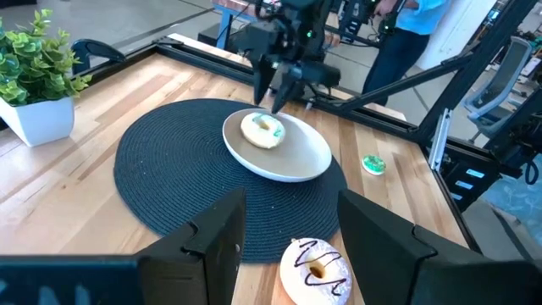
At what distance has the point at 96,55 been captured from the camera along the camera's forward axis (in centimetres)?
59.4

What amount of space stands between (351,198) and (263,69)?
1.352ft

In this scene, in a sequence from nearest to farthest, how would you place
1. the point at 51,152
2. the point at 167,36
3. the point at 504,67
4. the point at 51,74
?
the point at 51,74 < the point at 51,152 < the point at 167,36 < the point at 504,67

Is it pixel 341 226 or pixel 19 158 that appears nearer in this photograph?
pixel 341 226

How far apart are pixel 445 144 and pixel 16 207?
93.8 cm

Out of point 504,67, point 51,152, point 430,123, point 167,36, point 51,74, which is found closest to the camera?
point 51,74

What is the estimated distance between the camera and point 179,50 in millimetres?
800

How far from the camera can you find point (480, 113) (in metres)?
2.905

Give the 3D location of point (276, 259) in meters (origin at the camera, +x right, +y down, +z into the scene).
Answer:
(0.005, 0.135, 0.354)

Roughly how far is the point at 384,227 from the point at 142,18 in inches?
168.77

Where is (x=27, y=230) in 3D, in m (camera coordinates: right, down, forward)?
(-0.268, 0.082, 0.296)

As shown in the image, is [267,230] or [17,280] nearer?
[17,280]

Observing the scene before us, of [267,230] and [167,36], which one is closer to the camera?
[267,230]

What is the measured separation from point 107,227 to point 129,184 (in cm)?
7.4

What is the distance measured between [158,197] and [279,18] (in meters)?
0.304

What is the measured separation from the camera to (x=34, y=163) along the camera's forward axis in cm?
36.6

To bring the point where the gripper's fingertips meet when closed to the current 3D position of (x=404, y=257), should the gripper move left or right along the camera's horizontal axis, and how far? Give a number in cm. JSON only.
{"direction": "right", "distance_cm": 2.1}

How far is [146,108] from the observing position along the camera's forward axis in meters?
0.540

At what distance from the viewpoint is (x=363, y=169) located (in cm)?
59.3

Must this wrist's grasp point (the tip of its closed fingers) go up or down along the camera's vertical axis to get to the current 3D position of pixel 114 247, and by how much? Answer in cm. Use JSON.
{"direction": "down", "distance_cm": 8.6}

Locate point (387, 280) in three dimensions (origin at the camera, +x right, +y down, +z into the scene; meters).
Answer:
(0.030, 0.033, 0.072)

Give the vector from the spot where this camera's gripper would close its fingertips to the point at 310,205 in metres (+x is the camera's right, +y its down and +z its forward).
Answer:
(0.052, 0.064, 0.344)

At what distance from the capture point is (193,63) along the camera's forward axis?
771 mm

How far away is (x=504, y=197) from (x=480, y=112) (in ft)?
3.002

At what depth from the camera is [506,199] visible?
8.564ft

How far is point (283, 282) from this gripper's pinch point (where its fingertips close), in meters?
0.251

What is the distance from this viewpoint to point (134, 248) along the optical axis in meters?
0.314
